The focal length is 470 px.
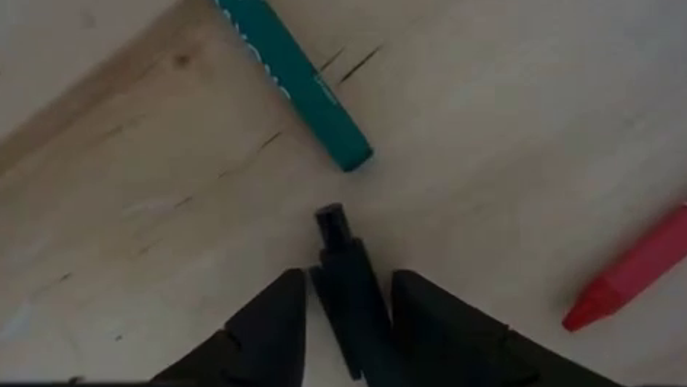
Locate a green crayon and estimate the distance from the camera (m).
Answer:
(278, 54), 0.093 m

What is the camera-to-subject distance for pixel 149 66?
97mm

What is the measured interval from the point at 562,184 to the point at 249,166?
0.071 metres

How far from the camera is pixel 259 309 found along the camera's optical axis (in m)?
0.080

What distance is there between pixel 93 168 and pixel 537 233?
102 millimetres

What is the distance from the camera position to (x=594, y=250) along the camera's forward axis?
0.374 ft

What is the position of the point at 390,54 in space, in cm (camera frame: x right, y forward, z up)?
(1.0, 10.1, 2.9)

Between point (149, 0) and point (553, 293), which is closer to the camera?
point (149, 0)

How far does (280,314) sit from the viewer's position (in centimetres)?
7.8

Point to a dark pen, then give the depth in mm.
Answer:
(344,316), 108 mm

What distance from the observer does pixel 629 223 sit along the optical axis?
113mm

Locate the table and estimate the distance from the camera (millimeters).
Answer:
[542,77], 104 millimeters

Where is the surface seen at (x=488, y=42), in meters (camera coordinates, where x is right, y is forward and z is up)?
(0.030, 0.102, 0.031)

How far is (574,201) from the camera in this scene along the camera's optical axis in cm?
11.1

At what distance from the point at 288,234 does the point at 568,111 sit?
6.7 cm

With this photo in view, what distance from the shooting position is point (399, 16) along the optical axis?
99 millimetres

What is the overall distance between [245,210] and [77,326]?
52 mm

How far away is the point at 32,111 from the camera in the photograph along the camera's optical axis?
0.320 ft
